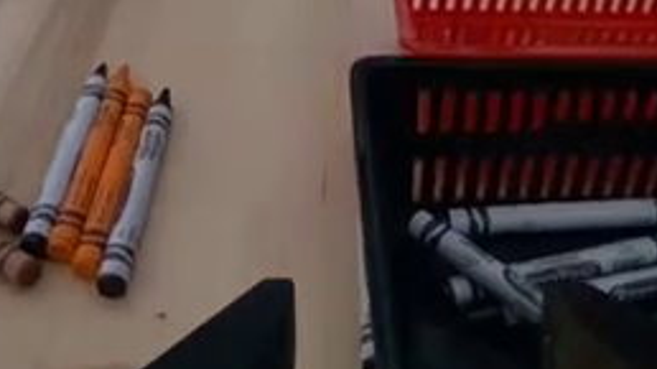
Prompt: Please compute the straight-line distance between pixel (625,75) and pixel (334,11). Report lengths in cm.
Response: 14.9

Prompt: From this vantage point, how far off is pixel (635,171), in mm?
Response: 258

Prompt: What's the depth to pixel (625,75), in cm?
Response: 23.8

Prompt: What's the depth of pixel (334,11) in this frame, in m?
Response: 0.354

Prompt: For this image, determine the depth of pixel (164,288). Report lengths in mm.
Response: 244

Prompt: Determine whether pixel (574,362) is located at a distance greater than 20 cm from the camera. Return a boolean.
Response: False

